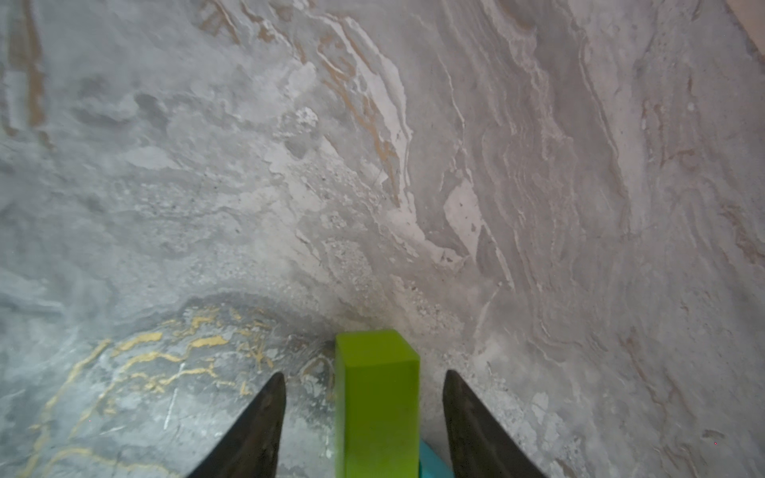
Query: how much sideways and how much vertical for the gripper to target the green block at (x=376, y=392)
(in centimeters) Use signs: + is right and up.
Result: [0.3, -0.3]
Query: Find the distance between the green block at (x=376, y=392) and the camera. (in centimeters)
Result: 9.7
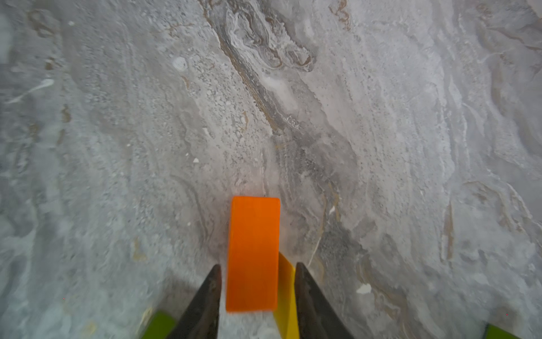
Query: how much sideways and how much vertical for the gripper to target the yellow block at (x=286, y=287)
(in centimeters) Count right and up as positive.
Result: [1.4, -1.7]
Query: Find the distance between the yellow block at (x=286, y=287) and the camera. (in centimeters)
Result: 10.8
